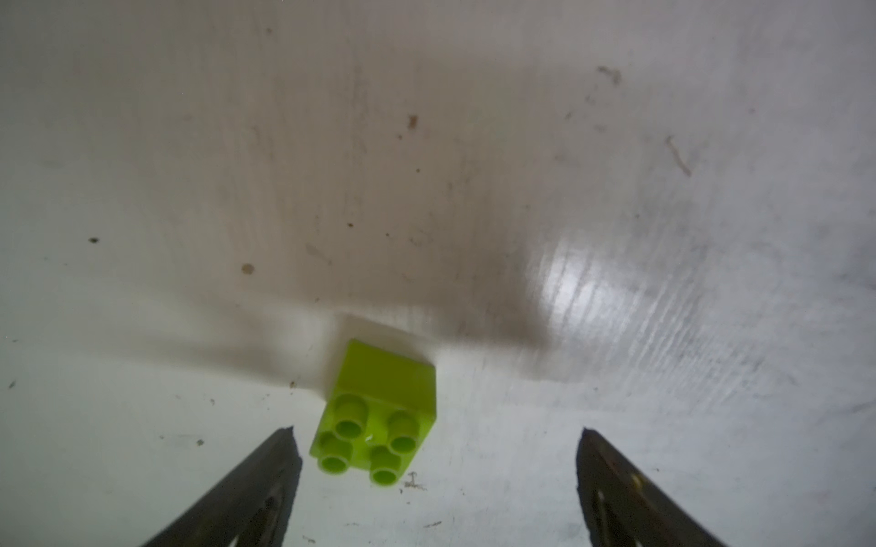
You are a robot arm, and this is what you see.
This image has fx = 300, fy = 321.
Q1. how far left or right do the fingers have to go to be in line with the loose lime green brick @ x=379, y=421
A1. 17mm left, approximately.

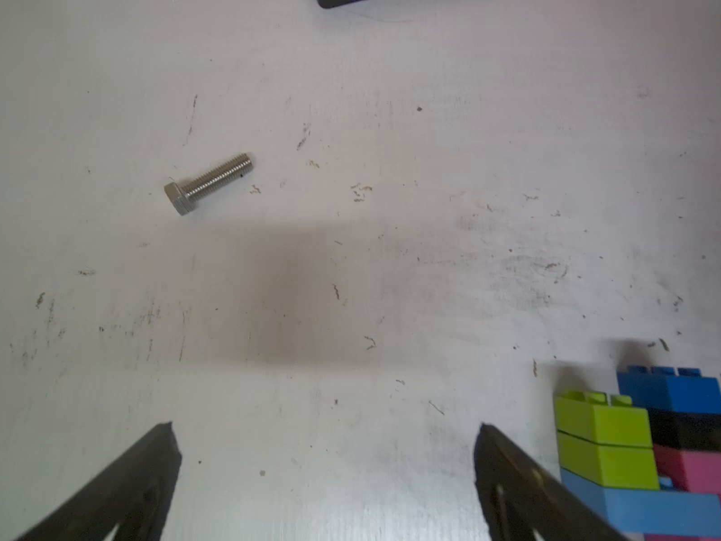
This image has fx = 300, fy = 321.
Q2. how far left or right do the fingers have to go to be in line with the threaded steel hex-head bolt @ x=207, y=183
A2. 89mm left, approximately.

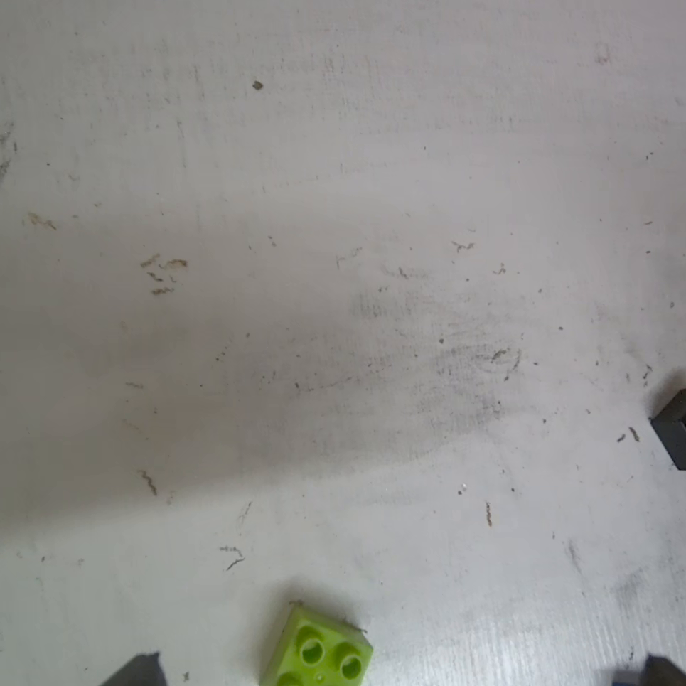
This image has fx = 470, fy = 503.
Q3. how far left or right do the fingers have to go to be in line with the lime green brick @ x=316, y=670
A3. 31mm left, approximately.

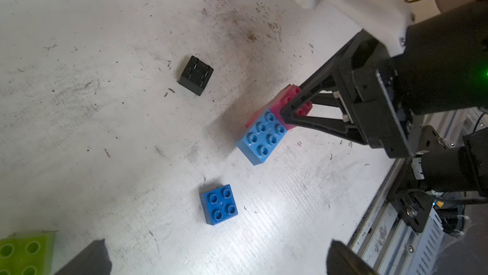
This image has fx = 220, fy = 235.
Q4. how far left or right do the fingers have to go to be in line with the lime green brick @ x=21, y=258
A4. 149mm left, approximately.

